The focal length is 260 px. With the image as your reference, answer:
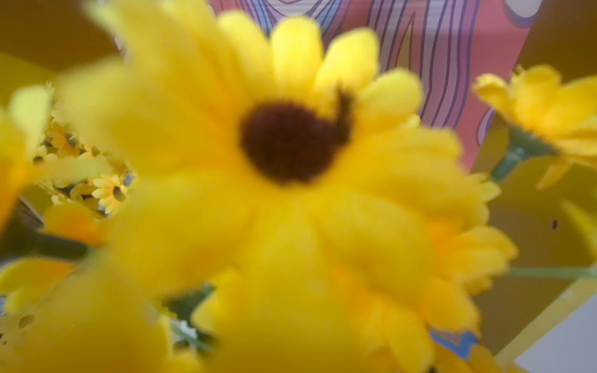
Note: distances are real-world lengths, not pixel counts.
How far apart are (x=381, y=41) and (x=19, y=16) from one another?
0.47 metres

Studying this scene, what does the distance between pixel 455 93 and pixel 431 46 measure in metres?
0.09

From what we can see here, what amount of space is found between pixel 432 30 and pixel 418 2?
43mm

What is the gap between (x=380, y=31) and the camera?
45.0cm

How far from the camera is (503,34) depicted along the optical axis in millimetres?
403

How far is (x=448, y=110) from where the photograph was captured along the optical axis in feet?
1.58

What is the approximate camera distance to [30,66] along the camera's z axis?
307 mm

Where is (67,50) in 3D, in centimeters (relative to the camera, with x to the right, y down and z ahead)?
(-28.3, -15.4, 33.8)

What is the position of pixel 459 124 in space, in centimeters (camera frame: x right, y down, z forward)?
(29.5, -10.4, 48.7)

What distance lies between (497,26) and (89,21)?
0.57m

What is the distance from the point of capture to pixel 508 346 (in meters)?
0.18

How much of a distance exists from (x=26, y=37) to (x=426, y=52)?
53.0 centimetres

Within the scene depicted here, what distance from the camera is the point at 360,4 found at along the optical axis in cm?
43.8

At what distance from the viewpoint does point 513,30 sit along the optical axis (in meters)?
0.40

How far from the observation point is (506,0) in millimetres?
382

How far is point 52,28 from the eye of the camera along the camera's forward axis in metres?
0.32

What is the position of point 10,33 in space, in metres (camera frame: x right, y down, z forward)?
(-0.299, -0.147, 0.288)
